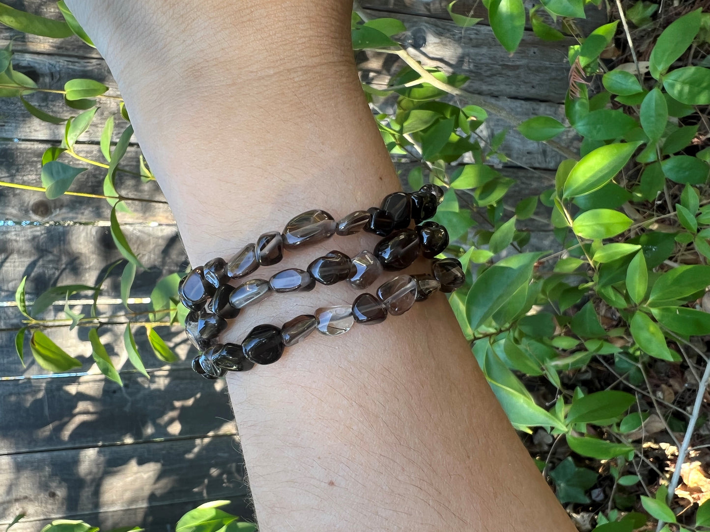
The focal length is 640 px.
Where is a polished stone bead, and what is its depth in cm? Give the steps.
Position in the image: (308, 229)
Endpoints: (283, 239), (333, 219)
Apparent size = sqrt((333 - 283)^2 + (239 - 219)^2) = 54 px
Physical size ≈ 1.3 cm
Depth = focal length * physical size / apparent size = 640 * 1.3 / 54 = 15.4 cm
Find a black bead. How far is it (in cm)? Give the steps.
Position in the image: (398, 249)
Endpoints: (380, 260), (418, 237)
Apparent size = sqrt((418 - 380)^2 + (260 - 237)^2) = 44 px
Physical size ≈ 1.2 cm
Depth = focal length * physical size / apparent size = 640 * 1.2 / 44 = 17.5 cm
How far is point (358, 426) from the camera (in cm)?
15.2
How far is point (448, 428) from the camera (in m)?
0.154
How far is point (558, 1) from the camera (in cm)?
21.3
